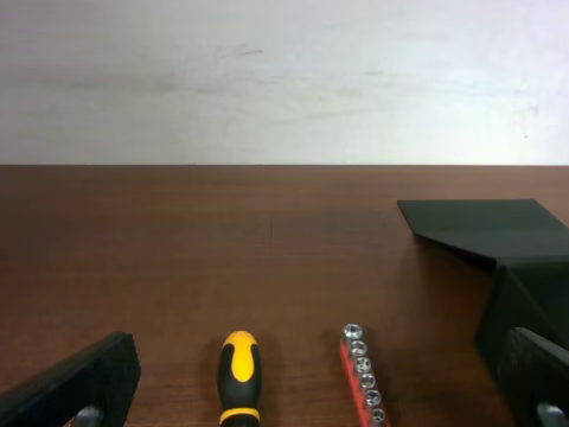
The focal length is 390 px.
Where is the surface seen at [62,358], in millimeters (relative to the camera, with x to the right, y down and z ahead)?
(-172, 113, 316)

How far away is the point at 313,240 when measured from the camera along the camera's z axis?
454 millimetres

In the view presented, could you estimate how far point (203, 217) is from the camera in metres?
0.499

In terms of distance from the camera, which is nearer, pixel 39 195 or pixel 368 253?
pixel 368 253

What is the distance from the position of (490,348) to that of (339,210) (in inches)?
10.37

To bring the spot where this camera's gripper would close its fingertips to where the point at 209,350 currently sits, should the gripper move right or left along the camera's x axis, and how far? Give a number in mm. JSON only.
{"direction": "left", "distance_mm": 69}

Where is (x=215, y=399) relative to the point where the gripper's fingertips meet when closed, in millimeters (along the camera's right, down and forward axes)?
(-58, 98, 184)

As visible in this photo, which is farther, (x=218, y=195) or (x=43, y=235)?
(x=218, y=195)

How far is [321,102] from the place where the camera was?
58.8cm

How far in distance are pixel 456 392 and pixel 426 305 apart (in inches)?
3.63

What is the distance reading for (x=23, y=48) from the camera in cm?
55.1

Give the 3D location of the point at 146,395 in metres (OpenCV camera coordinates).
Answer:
(-0.098, 0.130, 0.285)

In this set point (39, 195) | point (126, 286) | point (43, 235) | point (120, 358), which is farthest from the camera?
point (39, 195)

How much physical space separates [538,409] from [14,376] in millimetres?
349

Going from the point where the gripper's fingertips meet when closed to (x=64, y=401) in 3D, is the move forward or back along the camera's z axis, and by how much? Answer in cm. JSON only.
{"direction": "back", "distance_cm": 2.1}

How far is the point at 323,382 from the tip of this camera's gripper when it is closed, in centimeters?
21.4

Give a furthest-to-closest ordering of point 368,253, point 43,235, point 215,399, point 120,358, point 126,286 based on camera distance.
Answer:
point 43,235 → point 368,253 → point 126,286 → point 215,399 → point 120,358

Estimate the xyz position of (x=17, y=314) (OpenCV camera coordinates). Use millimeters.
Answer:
(-233, 89, 360)

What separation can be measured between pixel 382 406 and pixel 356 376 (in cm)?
2.7

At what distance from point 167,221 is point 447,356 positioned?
35.3 centimetres

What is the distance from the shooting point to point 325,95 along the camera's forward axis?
58.3 centimetres

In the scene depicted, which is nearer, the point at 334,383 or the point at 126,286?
the point at 334,383

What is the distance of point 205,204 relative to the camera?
1.739ft

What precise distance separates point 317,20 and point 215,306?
0.406m

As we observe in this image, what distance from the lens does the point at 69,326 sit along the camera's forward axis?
34.6 cm

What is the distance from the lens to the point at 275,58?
55.7 cm

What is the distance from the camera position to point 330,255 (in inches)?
16.80
